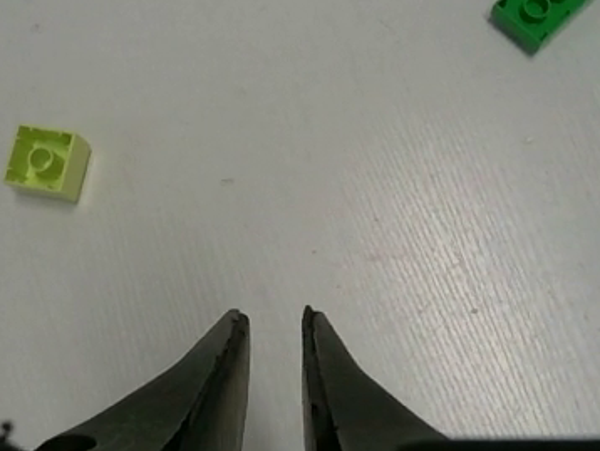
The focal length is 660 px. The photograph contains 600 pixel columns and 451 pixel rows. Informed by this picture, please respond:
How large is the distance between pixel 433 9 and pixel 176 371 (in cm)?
29.5

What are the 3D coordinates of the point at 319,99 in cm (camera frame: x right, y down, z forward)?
(1.0, -6.5, 34.3)

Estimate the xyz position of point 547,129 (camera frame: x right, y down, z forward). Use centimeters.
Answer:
(12.3, -4.7, 32.8)

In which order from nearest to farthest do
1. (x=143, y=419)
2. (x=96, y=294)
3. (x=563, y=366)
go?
(x=143, y=419), (x=563, y=366), (x=96, y=294)

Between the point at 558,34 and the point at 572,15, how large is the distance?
11mm

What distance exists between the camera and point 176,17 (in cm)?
36.1

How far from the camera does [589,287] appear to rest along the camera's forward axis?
1.016 feet

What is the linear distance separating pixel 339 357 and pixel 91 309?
0.814 ft

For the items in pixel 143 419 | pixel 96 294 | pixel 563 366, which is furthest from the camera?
pixel 96 294

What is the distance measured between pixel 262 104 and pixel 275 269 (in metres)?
0.087

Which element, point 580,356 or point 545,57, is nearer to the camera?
point 580,356

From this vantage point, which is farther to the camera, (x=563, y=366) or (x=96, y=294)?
(x=96, y=294)

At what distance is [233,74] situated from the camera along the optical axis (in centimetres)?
35.1

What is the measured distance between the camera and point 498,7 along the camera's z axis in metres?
0.332

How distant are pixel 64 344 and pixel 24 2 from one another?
194 mm

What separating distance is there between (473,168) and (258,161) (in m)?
0.108

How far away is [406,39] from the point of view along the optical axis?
34.6 centimetres

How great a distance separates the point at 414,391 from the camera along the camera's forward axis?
0.307 meters

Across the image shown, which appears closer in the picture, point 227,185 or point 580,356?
point 580,356

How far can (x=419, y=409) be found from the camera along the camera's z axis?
30.5cm

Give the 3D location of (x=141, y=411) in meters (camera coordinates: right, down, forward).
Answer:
(-0.021, 0.025, 0.087)

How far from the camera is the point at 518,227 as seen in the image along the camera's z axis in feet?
1.047

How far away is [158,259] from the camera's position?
1.093ft
